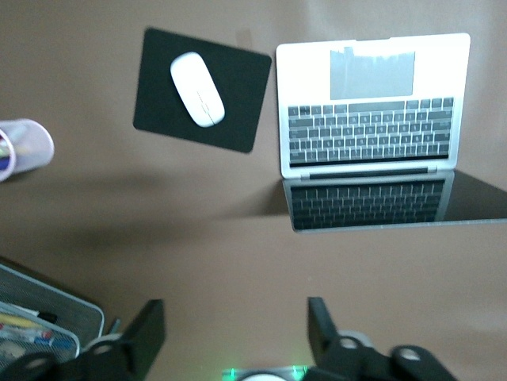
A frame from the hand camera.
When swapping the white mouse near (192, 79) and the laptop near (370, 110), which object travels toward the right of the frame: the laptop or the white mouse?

the white mouse

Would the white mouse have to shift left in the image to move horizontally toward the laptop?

no

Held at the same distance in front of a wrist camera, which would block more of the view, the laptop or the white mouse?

the laptop

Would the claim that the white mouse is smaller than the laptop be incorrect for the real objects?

no

